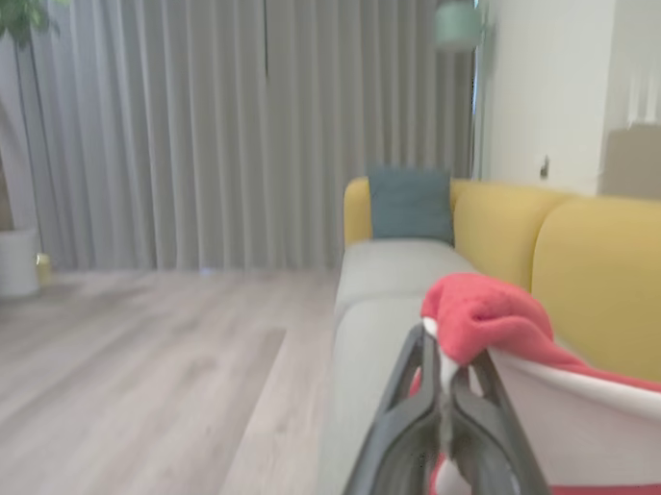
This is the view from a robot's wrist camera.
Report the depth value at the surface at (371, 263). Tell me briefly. That's 1.98 metres.
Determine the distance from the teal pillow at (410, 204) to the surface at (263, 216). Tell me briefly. About 1.37 metres.
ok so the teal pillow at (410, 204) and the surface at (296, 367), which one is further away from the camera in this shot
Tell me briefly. I'd go with the teal pillow at (410, 204).
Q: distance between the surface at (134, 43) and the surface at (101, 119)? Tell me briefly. Looks like 0.54 metres.
